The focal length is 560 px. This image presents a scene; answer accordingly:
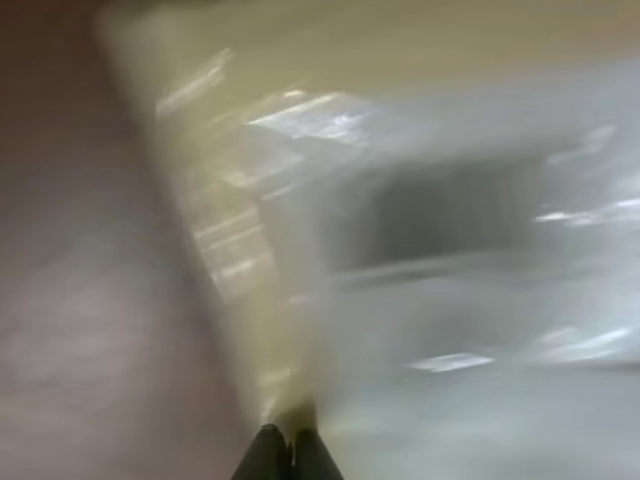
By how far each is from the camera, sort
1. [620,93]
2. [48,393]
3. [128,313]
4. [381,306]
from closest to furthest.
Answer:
[620,93] < [381,306] < [128,313] < [48,393]

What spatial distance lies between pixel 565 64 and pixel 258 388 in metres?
0.079

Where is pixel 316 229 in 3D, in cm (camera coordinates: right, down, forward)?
(-0.1, -0.2, 9.4)

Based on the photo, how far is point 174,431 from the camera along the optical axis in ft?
0.418

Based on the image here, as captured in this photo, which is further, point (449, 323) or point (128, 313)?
point (128, 313)

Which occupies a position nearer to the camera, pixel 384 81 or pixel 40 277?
pixel 384 81

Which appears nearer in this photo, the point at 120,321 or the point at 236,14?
the point at 236,14

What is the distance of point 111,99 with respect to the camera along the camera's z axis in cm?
9.7

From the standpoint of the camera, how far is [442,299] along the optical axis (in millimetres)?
92

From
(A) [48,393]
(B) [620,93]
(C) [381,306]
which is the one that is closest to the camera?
(B) [620,93]

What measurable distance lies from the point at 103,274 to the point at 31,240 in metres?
0.019

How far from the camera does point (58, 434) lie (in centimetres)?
14.3

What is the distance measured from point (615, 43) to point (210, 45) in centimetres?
5.7

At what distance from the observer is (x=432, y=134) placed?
0.083m

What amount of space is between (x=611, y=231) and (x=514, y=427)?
39 mm

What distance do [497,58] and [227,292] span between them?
0.201 ft

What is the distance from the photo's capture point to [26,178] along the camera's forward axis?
0.111 metres

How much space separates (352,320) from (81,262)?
60mm

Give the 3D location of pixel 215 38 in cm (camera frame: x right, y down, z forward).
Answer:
(-1.7, -3.2, 8.8)

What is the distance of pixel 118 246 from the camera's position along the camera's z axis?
0.111 metres

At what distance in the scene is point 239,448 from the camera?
0.123m

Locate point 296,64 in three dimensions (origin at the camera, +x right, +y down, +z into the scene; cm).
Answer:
(-0.4, -2.7, 8.5)

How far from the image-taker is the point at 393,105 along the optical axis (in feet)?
0.273
